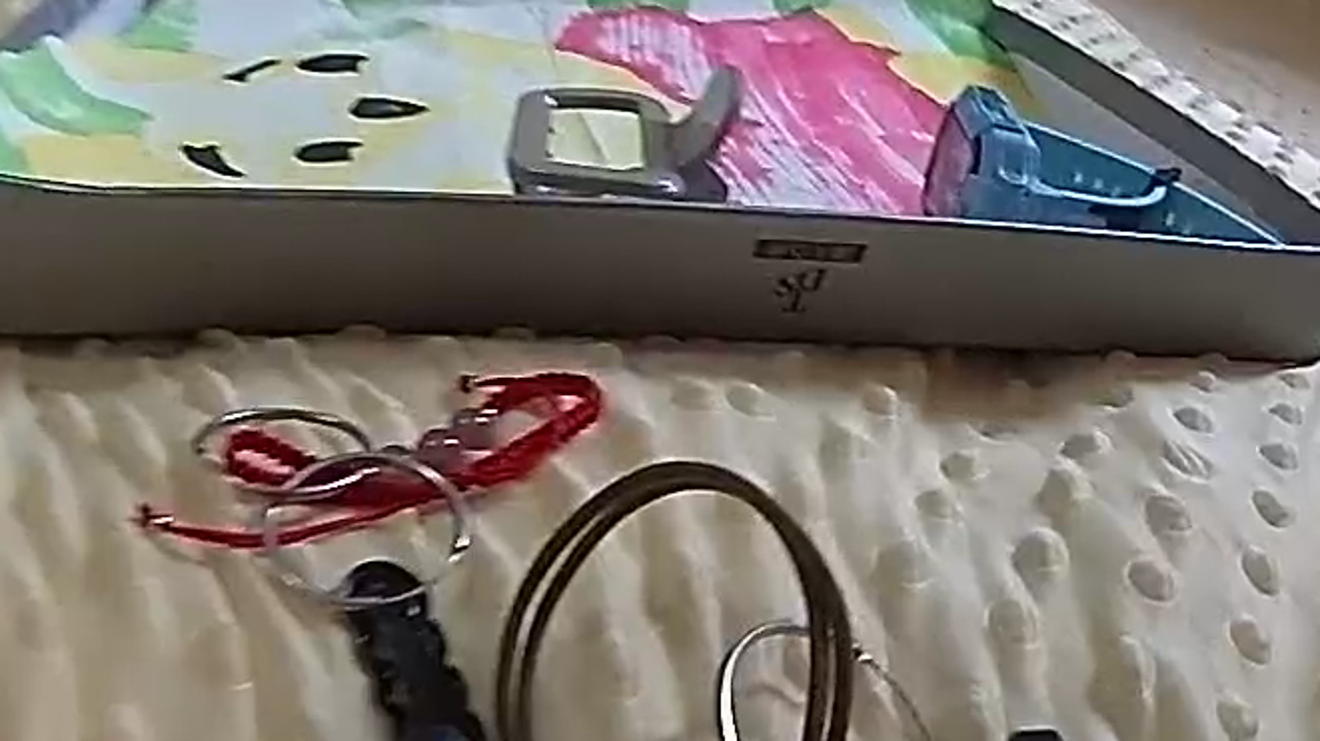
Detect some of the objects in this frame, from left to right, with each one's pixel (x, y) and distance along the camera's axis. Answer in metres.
red string bracelet: [508, 428]; 0.208 m
blue wristwatch: [989, 164]; 0.282 m

